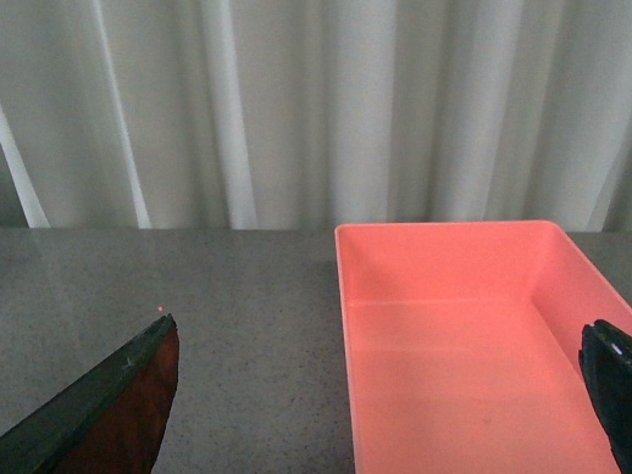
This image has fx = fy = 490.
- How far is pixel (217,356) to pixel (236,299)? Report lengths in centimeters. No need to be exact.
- 10 cm
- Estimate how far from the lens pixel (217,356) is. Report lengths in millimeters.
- 512 mm
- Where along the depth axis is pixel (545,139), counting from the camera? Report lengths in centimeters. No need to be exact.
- 67 cm
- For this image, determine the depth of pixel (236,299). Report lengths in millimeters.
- 595 mm
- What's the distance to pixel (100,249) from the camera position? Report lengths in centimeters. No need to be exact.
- 70 cm
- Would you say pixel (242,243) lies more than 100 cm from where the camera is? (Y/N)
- N
